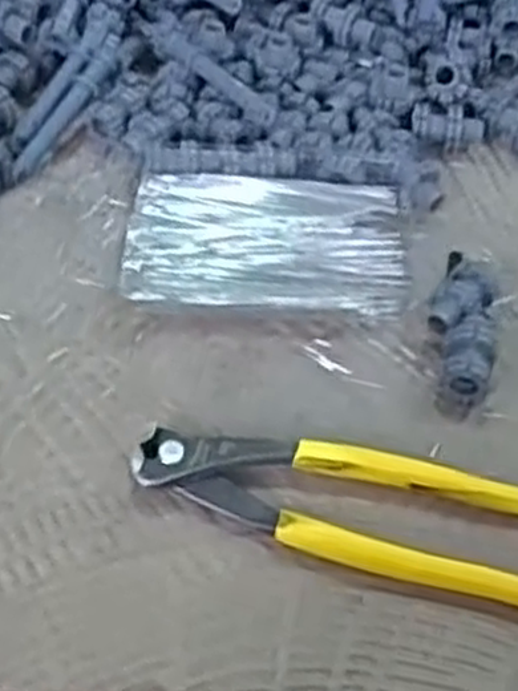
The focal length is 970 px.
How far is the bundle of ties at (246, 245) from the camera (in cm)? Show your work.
Edge pixels: (125, 234), (404, 252)
Actual span ~ 13.4 cm
Span in the image = sqrt((404 - 125)**2 + (252 - 234)**2) = 280 px
Depth = focal length * actual span / span in the image = 970 * 13.4 / 280 = 46.4 cm
